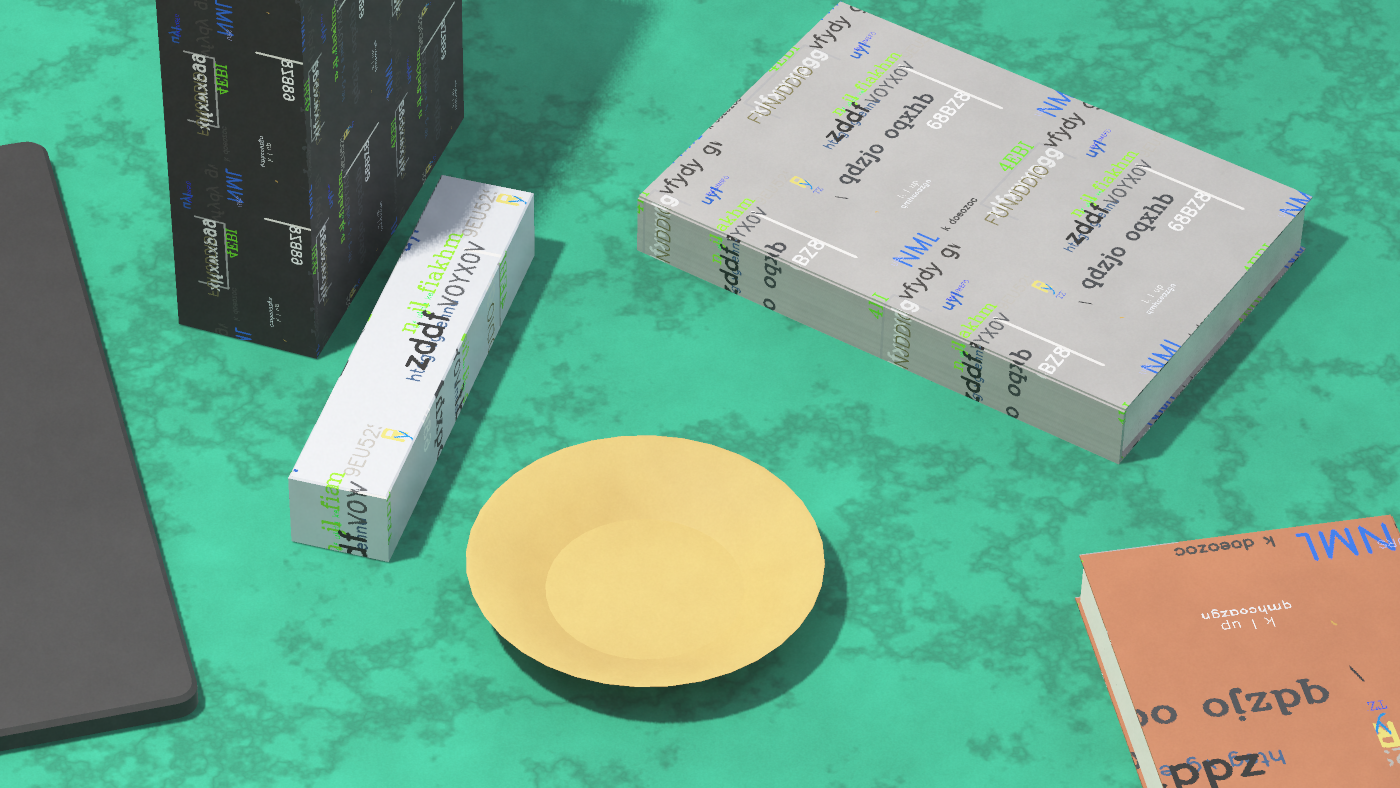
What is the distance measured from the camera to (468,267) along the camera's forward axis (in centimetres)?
207.2

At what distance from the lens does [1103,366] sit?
2.043 metres

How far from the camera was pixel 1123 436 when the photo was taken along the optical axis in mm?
2035

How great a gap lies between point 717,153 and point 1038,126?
14.0cm

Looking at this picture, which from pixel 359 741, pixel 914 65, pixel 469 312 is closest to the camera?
pixel 359 741

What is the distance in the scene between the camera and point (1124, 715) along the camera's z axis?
76.09 inches

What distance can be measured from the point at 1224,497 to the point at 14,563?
0.489 meters

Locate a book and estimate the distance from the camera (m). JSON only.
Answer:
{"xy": [975, 229], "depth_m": 2.105}

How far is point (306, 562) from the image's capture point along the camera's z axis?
1993 mm

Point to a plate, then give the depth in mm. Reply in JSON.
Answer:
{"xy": [645, 561], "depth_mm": 1992}

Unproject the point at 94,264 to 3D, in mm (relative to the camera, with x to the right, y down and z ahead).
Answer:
(-258, -55, 2124)

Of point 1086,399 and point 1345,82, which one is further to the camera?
point 1345,82

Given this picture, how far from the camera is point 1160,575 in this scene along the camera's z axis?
1.961 metres

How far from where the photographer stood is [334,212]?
2057 mm

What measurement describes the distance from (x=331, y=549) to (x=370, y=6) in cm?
22.4

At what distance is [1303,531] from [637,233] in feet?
1.080

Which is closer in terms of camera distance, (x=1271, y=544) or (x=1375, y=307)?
(x=1271, y=544)

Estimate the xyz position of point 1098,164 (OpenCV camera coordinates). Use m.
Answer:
(0.171, -0.098, 2.138)

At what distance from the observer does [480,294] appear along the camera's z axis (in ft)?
6.756
